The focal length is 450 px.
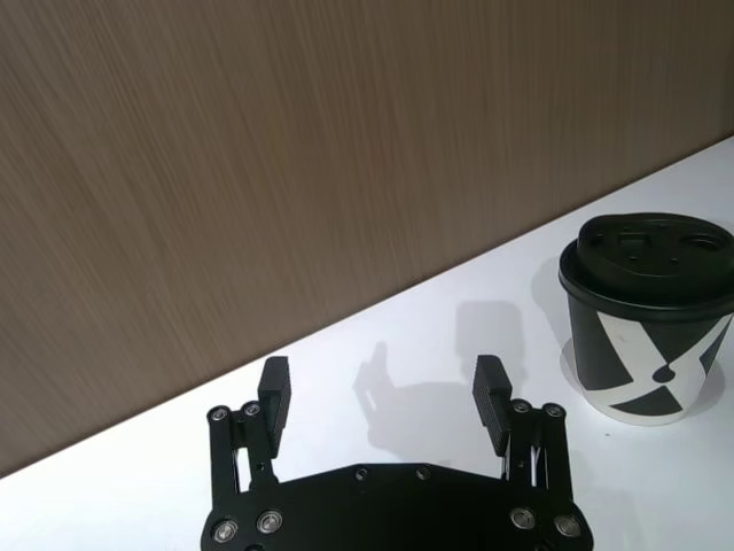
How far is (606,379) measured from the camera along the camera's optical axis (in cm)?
25.0

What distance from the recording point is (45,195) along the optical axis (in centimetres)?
27.9

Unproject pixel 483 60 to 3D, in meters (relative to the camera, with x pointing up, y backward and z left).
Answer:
(0.187, -0.387, -0.101)

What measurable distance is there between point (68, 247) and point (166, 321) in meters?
0.086

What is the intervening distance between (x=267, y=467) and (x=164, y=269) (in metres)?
0.236

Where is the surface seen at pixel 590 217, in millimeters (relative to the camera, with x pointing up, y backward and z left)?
(65, -486, -243)

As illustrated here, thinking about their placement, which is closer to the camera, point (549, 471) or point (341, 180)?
point (549, 471)

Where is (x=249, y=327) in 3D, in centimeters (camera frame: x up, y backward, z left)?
(-4.2, -38.1, 9.8)

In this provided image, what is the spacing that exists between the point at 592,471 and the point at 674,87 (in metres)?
0.485

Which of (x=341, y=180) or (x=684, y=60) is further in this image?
(x=684, y=60)

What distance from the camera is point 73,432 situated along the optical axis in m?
0.343

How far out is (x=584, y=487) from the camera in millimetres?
235

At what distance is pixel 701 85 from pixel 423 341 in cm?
48.5

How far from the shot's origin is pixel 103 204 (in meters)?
0.295

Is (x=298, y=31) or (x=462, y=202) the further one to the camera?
(x=462, y=202)

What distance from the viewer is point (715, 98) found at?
0.559 metres

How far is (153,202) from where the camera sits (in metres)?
0.309

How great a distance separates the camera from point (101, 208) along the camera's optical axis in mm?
296

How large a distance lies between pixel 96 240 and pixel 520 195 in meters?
0.386

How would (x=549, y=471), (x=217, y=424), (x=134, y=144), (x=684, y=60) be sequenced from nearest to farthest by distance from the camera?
(x=549, y=471)
(x=217, y=424)
(x=134, y=144)
(x=684, y=60)

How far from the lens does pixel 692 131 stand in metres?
0.565

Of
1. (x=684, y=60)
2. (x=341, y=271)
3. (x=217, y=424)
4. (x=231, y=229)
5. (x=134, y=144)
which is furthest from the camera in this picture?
(x=684, y=60)

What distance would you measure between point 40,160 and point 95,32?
82 mm
